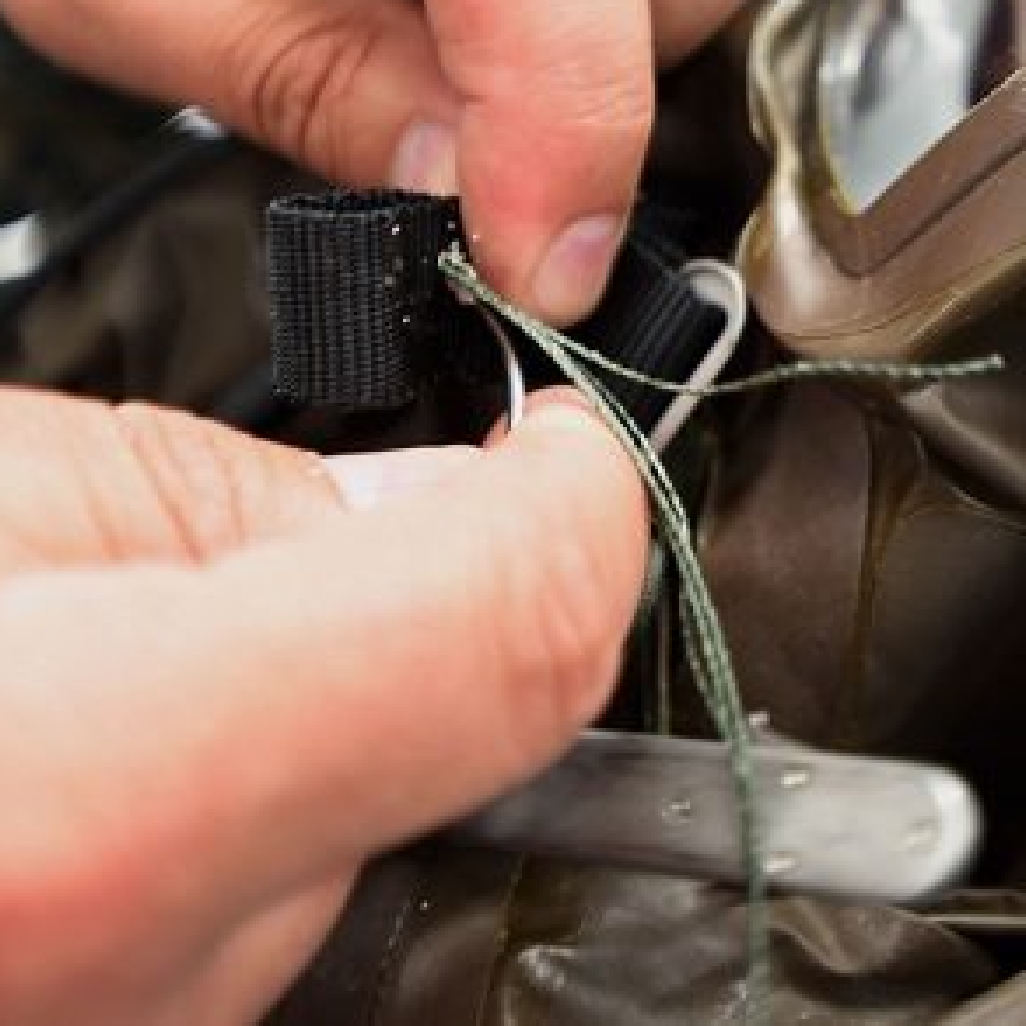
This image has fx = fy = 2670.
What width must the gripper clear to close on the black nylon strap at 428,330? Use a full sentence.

The estimated width of the black nylon strap at 428,330 is 2.1 cm.

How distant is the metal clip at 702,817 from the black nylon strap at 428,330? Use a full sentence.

Between the black nylon strap at 428,330 and the metal clip at 702,817, the distance is 7.0 cm.

